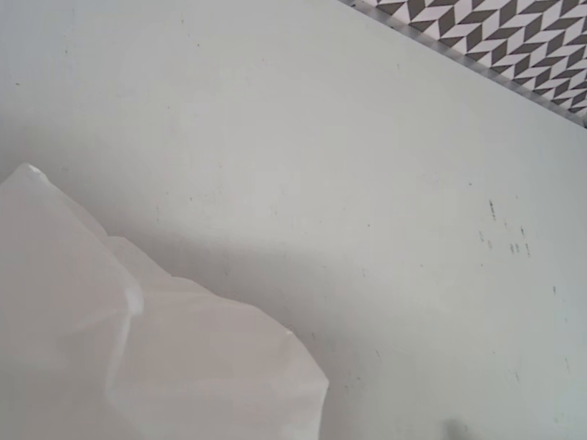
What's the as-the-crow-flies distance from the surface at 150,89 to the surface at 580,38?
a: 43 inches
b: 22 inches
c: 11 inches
b: 22 inches
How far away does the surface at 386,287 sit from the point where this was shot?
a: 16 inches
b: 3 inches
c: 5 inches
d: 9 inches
a: 16 inches
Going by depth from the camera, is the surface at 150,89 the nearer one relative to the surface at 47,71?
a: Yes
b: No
b: No
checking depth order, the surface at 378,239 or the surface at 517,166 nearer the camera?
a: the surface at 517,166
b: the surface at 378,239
b: the surface at 378,239
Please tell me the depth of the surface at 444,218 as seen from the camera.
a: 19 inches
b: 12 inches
a: 19 inches
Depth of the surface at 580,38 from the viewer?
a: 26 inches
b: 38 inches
a: 26 inches
